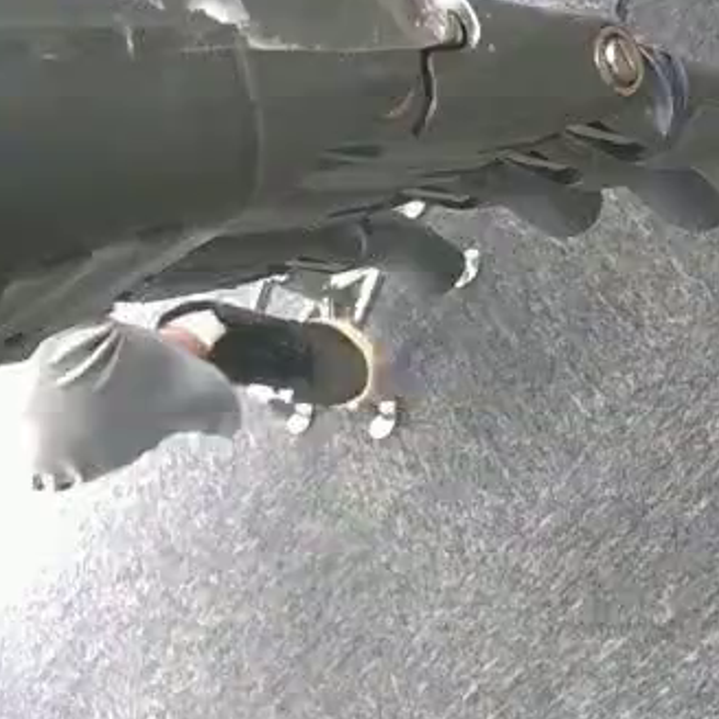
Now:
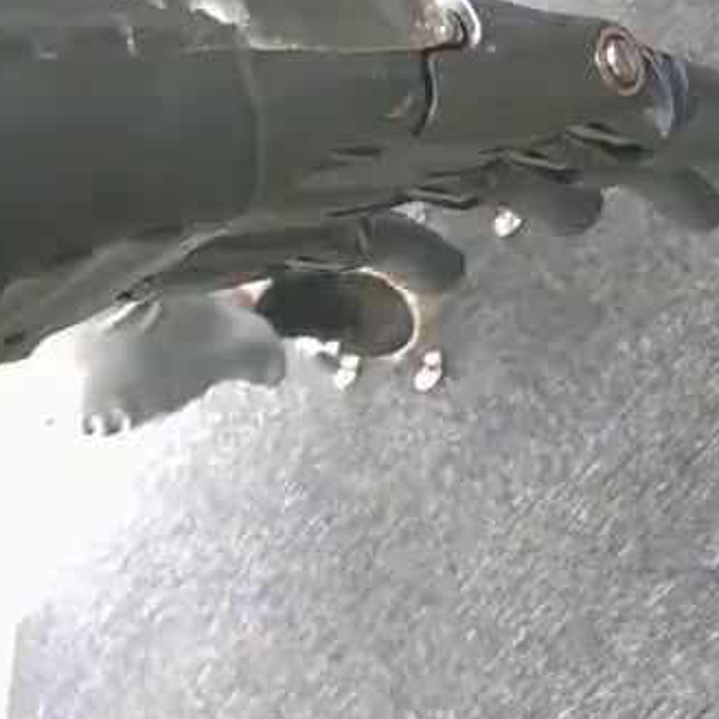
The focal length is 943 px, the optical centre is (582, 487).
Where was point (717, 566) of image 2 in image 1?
[667, 622]
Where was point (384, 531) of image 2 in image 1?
[336, 580]
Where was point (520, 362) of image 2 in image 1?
[475, 414]
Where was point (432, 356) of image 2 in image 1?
[387, 405]
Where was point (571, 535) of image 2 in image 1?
[522, 589]
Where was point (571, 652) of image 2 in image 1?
[521, 706]
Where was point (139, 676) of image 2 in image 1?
out of view
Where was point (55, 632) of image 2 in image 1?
out of view
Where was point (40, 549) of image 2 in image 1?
out of view
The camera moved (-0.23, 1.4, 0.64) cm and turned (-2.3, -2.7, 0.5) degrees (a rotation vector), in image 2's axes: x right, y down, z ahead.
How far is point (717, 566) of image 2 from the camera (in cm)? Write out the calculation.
In image 1: (667, 622)
Lens distortion: small
With the camera's turn undone = (667, 622) rotated by (2.3, 2.7, -0.5) degrees = (713, 583)
Shift in y = 583 - 566 = 17 px
Pixels from centre = 583 - 487 = 96 px
Depth = (focal length * move down - pixels from centre * move ahead) / shift = (943 * 1.4 - 96 * 0.64) / 17 = (1320.2 - 61.44) / 17 = 1258.76 / 17 = 74.0 cm
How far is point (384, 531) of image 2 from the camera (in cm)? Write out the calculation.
In image 1: (336, 580)
Lens distortion: small
With the camera's turn undone = (336, 580) rotated by (2.3, 2.7, -0.5) degrees = (384, 543)
Shift in y = 543 - 531 = 12 px
Pixels from centre = 543 - 487 = 56 px
Depth = (focal length * move down - pixels from centre * move ahead) / shift = (943 * 1.4 - 56 * 0.64) / 12 = (1320.2 - 35.84) / 12 = 1284.36 / 12 = 107.0 cm
